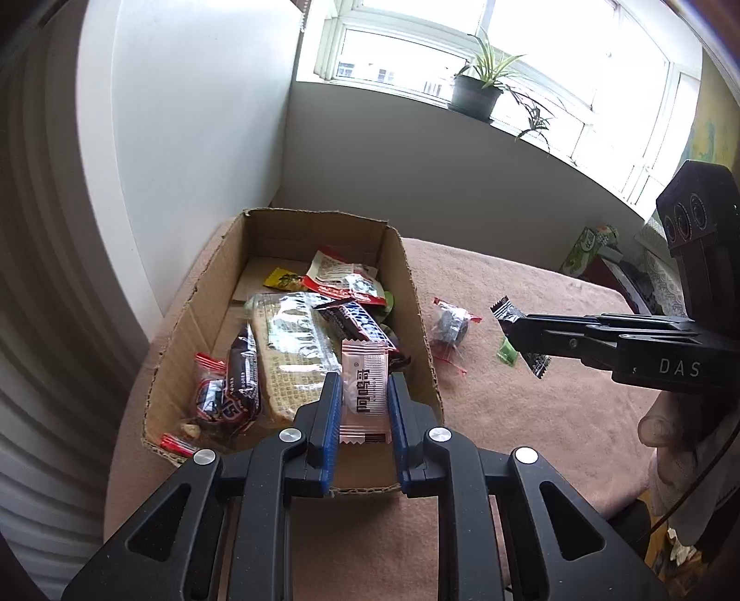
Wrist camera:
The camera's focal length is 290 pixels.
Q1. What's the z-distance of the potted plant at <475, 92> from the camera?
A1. Around 56.3 cm

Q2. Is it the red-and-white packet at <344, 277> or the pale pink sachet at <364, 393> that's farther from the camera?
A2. The red-and-white packet

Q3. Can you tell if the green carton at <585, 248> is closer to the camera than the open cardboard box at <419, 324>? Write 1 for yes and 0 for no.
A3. 0

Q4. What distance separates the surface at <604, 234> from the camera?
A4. Around 76.0 cm

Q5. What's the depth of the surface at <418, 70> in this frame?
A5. Around 105.6 cm

